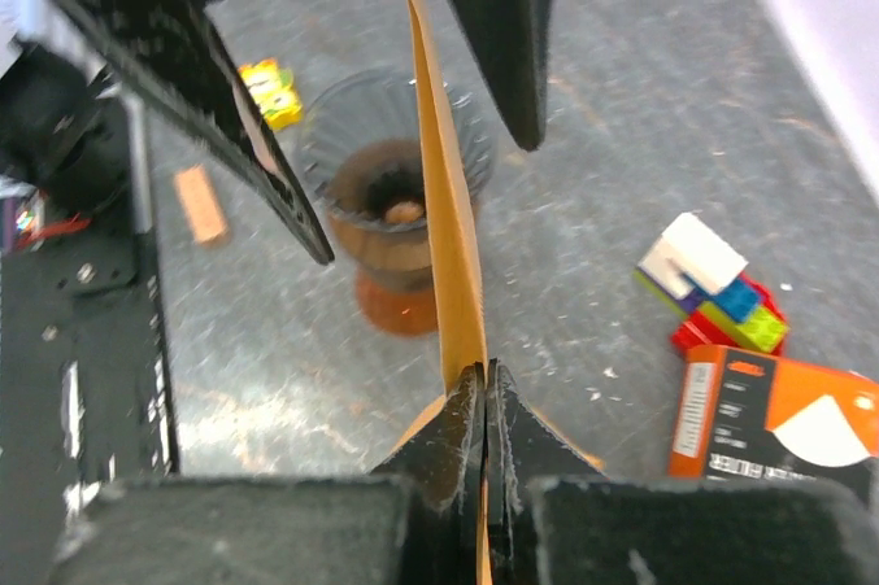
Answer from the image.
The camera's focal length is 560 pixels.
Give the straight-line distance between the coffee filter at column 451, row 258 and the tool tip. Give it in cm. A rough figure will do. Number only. 3
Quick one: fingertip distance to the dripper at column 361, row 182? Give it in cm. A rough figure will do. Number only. 25
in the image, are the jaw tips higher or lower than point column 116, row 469 higher
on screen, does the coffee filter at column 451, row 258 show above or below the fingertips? above
